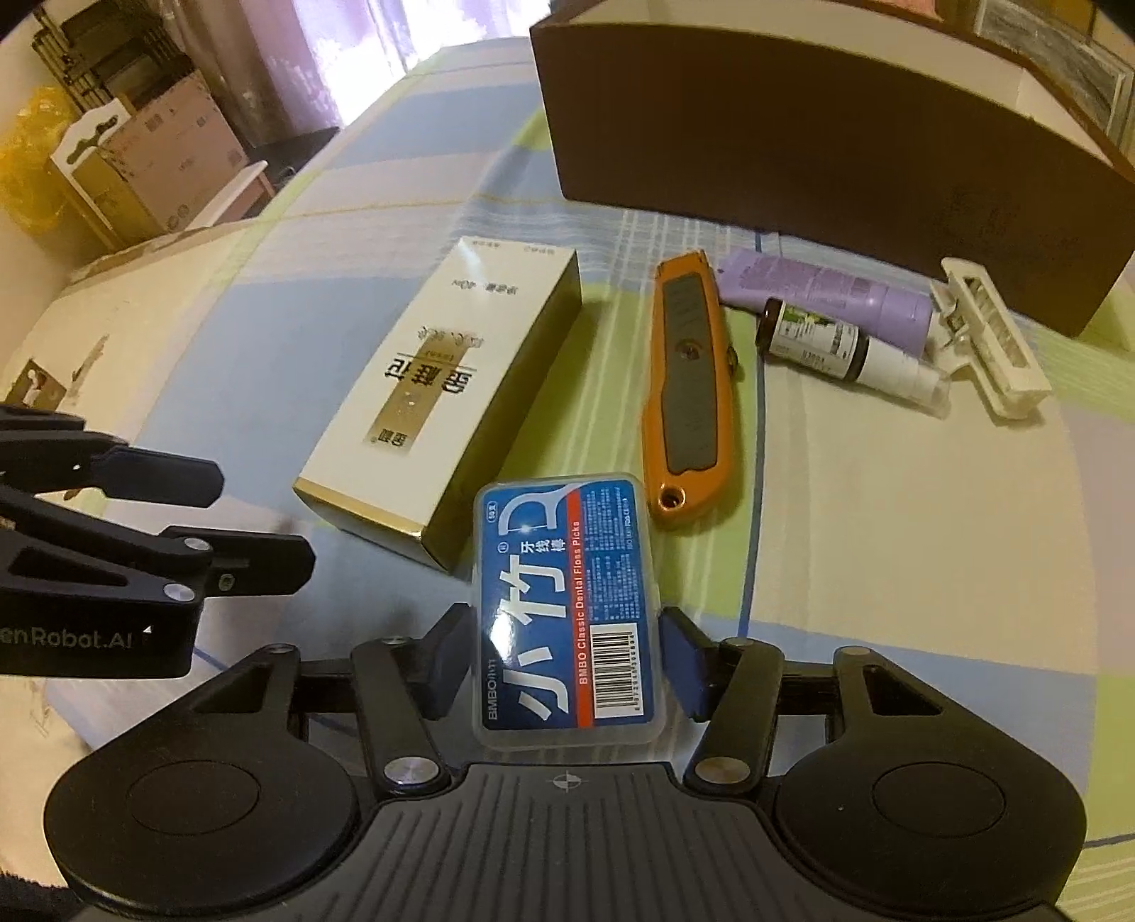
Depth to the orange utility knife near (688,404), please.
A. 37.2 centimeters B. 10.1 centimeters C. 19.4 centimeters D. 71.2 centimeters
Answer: C
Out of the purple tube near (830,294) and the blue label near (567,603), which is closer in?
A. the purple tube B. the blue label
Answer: B
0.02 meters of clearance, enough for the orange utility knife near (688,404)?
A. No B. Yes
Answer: A
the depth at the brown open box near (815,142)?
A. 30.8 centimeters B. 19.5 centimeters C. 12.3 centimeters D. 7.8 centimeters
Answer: B
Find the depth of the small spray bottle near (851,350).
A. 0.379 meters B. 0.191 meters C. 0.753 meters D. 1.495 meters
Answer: B
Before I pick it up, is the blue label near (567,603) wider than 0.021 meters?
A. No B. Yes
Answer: B
